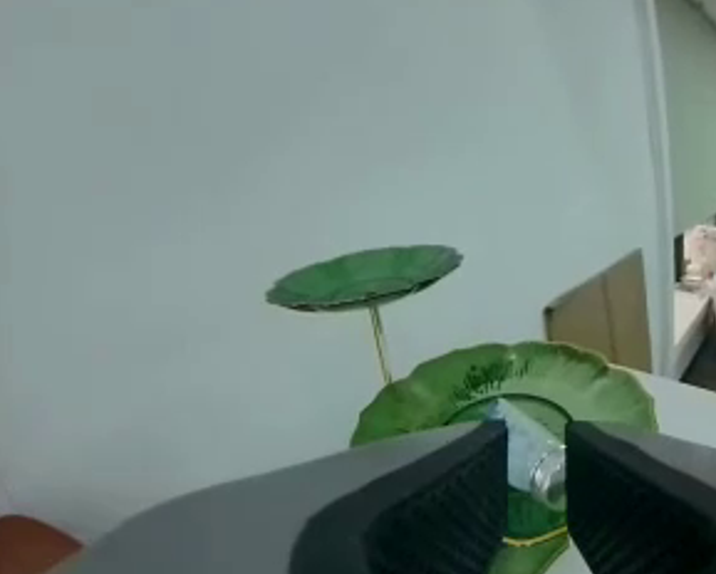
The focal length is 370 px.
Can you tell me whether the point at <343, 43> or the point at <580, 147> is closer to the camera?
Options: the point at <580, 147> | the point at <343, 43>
the point at <343, 43>

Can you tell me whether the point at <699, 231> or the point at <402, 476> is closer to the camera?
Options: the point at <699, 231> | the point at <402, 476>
the point at <402, 476>

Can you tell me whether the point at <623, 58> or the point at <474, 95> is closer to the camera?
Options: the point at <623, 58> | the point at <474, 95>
the point at <474, 95>

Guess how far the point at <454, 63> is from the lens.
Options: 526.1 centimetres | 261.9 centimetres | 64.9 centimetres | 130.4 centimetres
64.9 centimetres

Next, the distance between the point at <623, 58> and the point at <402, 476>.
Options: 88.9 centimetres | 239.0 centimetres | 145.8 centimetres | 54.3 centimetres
145.8 centimetres

